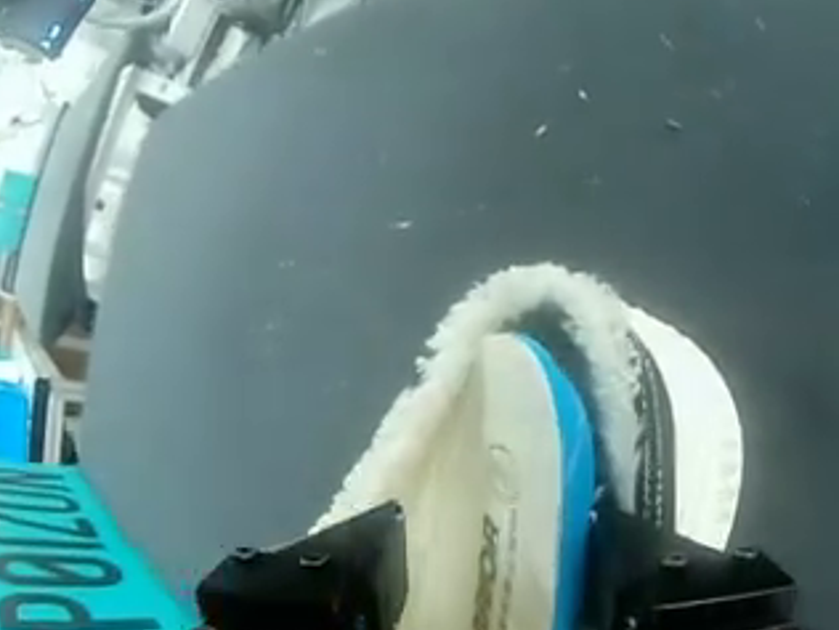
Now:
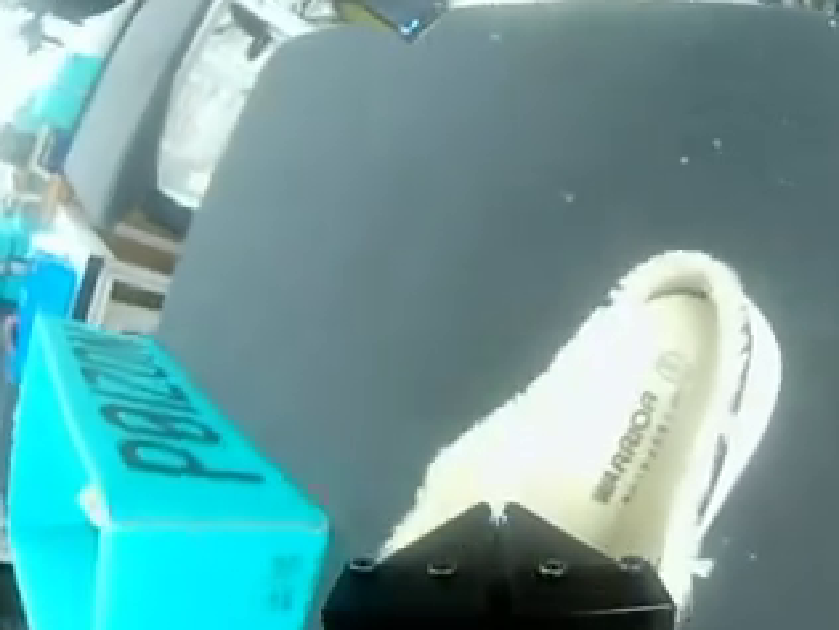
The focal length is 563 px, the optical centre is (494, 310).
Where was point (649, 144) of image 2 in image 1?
[499, 134]
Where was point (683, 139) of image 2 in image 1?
[544, 113]
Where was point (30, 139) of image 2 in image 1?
out of view
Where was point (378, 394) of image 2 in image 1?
[247, 521]
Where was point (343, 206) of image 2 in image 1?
[198, 294]
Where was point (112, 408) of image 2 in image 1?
[4, 558]
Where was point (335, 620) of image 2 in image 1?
on the gripper
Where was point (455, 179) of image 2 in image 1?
[290, 239]
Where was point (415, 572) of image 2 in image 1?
on the gripper
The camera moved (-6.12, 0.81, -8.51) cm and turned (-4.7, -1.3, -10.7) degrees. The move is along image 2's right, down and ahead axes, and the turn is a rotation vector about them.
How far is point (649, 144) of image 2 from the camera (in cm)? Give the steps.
Same point in image 1: (499, 134)
Lens distortion: too large to triangulate
Estimated depth: about 27.8 cm
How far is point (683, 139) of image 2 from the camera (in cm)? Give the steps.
Same point in image 1: (544, 113)
Lens distortion: too large to triangulate
Estimated depth: about 26.8 cm
